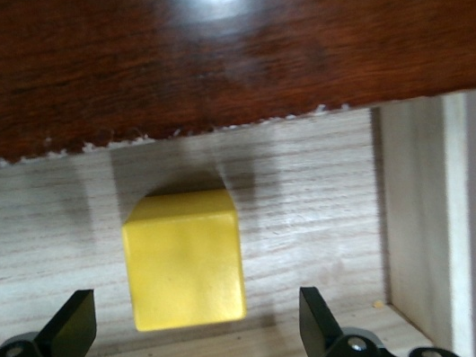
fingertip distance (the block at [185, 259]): 0.028 m.
